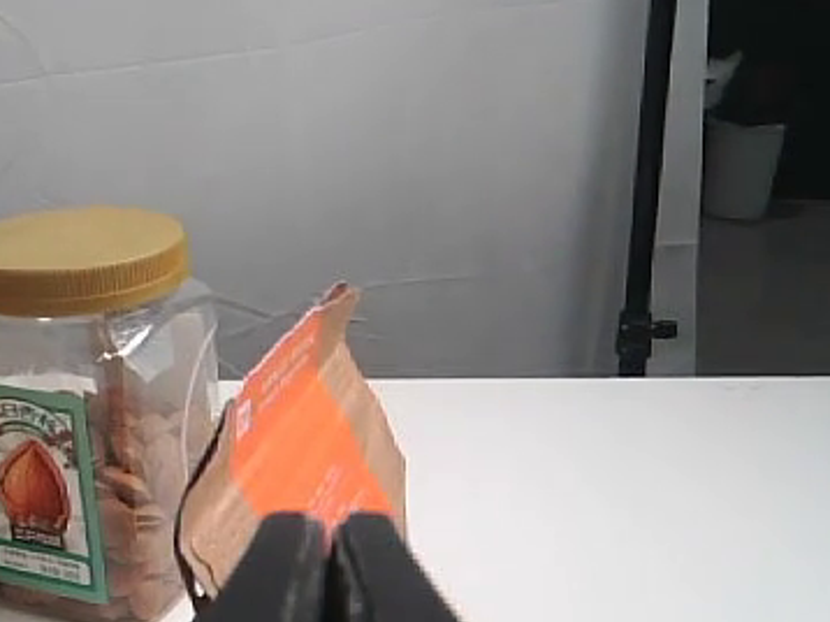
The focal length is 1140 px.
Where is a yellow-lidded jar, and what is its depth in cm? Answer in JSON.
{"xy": [77, 333], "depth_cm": 45.2}
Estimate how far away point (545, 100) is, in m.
0.944
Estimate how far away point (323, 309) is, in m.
0.343
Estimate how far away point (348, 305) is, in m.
0.365
